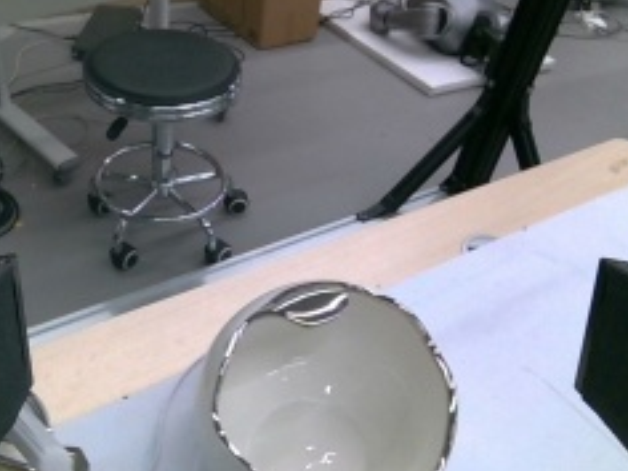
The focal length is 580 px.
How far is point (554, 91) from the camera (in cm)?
226.0
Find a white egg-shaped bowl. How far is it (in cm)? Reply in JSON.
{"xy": [325, 413], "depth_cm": 36.0}
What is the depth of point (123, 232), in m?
1.336
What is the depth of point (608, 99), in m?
2.244
